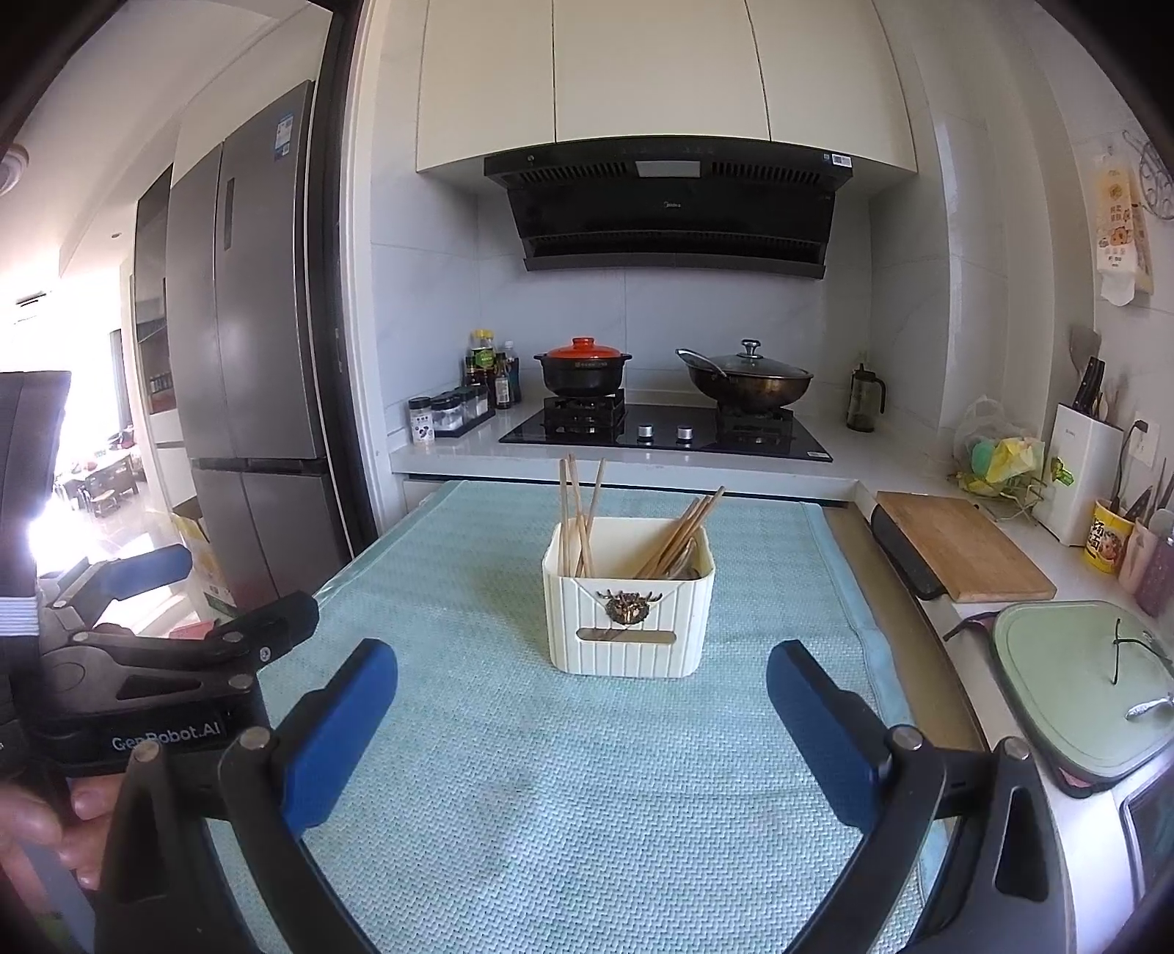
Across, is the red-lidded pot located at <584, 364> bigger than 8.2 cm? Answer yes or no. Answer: yes
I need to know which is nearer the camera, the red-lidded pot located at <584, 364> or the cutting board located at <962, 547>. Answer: the cutting board
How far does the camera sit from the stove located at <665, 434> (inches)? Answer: 41.1 in
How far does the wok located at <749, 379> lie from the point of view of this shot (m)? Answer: 0.918 m
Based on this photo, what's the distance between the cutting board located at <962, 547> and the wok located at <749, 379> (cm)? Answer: 58.8 cm
